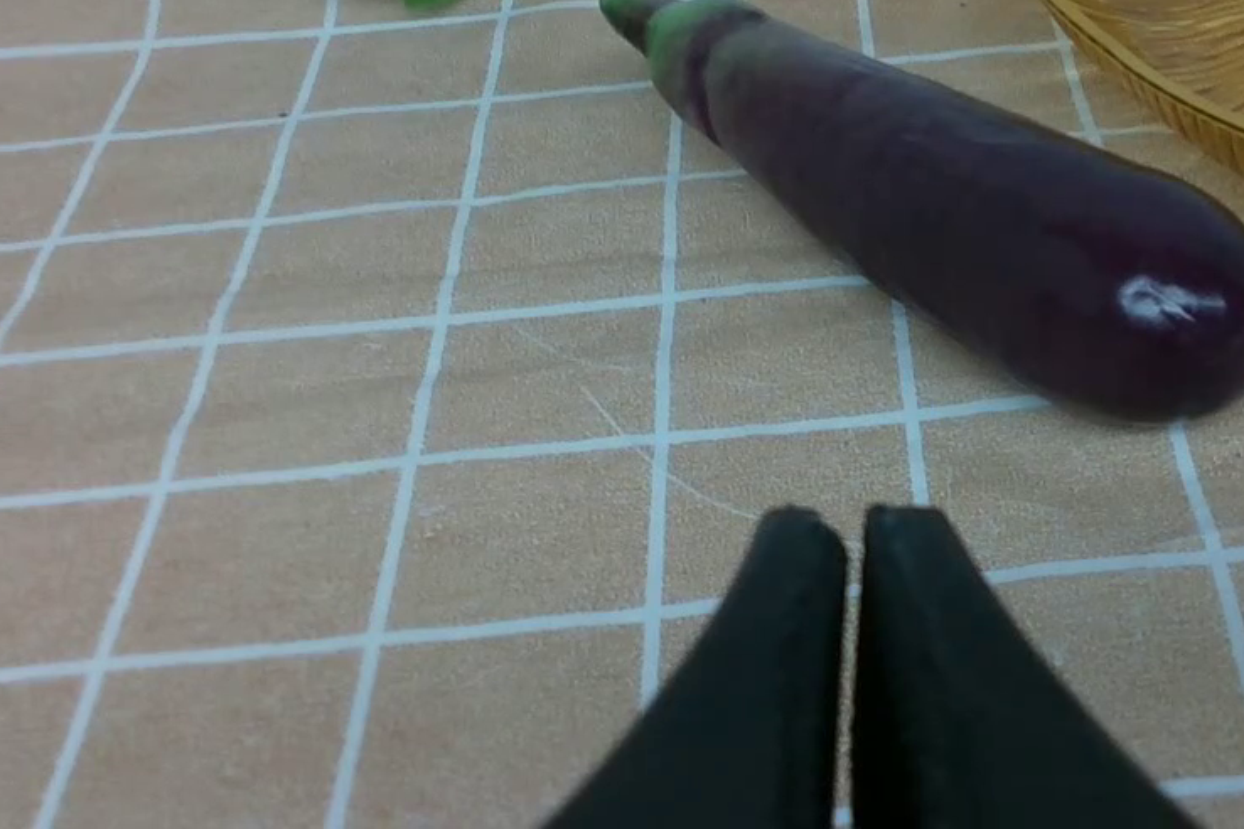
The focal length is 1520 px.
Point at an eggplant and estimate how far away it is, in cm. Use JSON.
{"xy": [1045, 245], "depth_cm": 25.0}
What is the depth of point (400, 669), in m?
0.249
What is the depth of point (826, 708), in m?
0.089
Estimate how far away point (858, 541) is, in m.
0.245
